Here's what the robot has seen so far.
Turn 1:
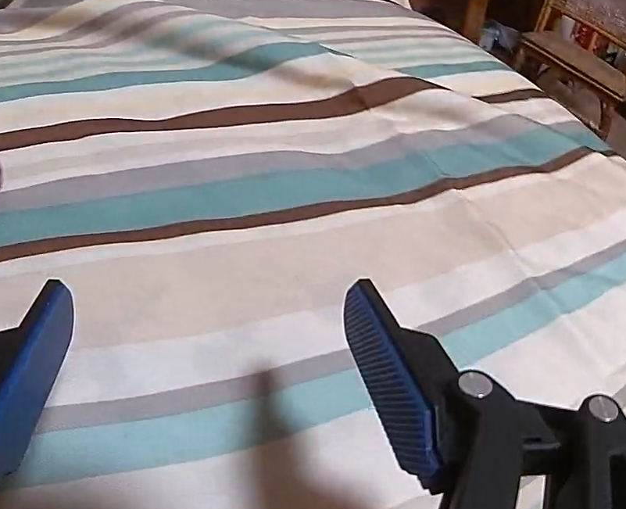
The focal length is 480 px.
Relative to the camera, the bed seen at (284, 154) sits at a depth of 9.8 inches.
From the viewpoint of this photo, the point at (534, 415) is 3.2 inches away.
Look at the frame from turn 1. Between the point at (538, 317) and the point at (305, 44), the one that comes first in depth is the point at (538, 317).
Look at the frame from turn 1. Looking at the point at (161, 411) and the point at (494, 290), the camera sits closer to the point at (161, 411).
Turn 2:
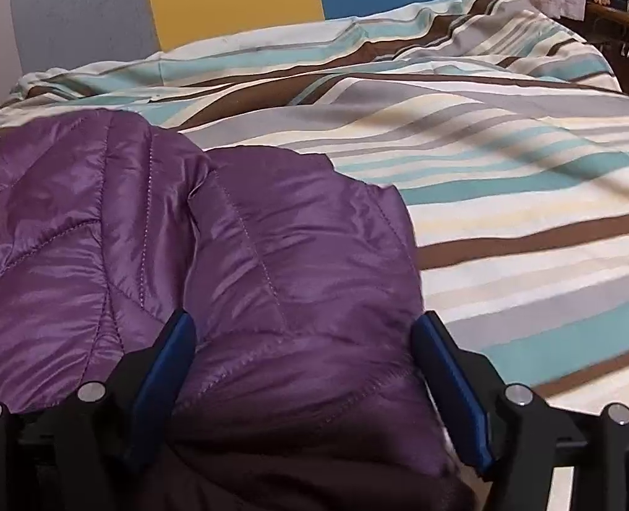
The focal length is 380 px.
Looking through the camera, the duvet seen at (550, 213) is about 7.9 inches away.
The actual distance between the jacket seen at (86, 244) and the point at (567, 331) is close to 8.2 inches.
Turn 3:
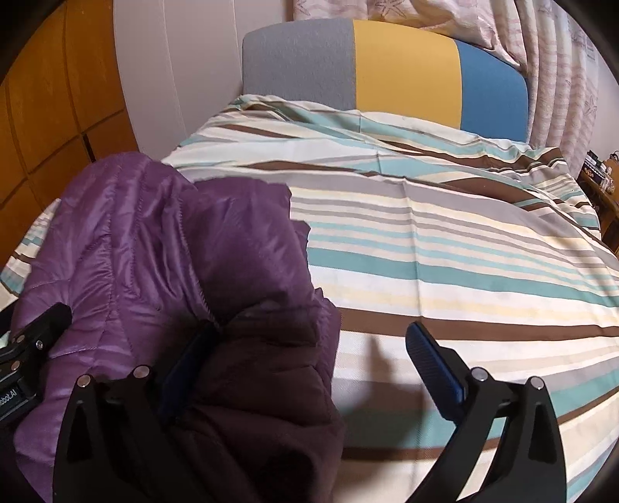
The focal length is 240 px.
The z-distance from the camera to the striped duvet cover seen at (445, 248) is 7.7 inches.
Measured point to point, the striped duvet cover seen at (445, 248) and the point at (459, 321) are 3.0 inches apart.
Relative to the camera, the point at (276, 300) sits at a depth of 4.0 inches.
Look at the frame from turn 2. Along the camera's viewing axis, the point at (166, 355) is 3.6 inches out.
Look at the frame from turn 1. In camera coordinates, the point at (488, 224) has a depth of 9.6 inches.
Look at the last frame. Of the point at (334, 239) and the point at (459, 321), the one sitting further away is the point at (334, 239).
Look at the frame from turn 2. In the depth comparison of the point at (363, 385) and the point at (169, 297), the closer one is the point at (363, 385).
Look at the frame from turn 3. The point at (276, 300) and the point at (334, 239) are 4.4 inches apart.
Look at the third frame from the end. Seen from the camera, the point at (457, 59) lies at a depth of 15.4 inches.
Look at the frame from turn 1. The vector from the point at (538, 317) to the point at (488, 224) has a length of 2.4 inches.
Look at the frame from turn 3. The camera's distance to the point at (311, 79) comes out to 23.6 inches.
